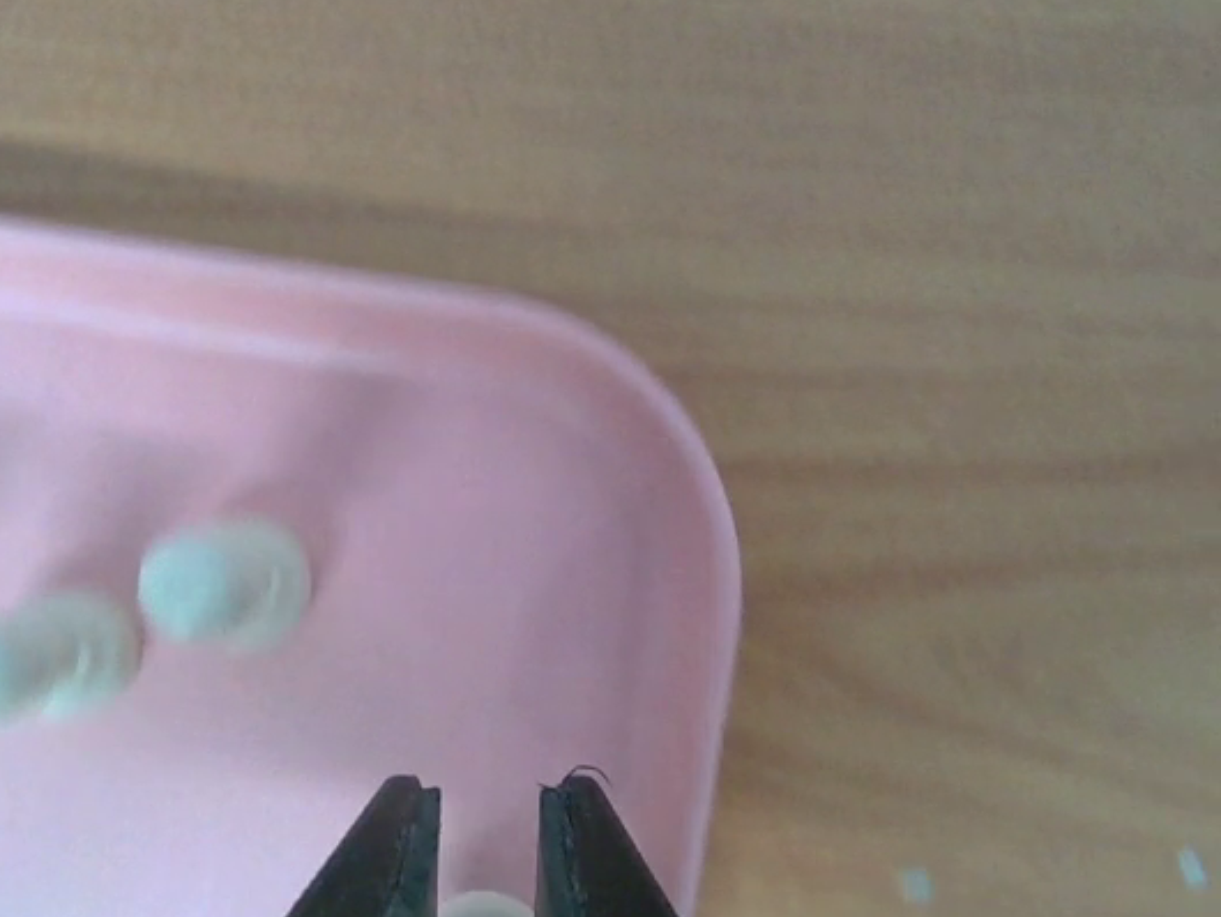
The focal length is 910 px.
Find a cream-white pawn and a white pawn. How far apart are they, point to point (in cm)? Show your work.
Cream-white pawn: at (224, 581), depth ≈ 9.1 cm
White pawn: at (61, 655), depth ≈ 10.1 cm
Offset across the image ≈ 2.3 cm
Depth offset = 10.1 - 9.1 = 1.0 cm
Total distance = √(offset across the image² + depth offset²) = √(2.3² + 1.0²) = 2.5 cm
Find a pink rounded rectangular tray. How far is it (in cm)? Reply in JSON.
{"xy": [31, 397], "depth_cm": 11.9}
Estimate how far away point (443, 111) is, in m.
0.122
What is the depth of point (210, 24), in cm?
12.4
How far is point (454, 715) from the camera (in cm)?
11.6
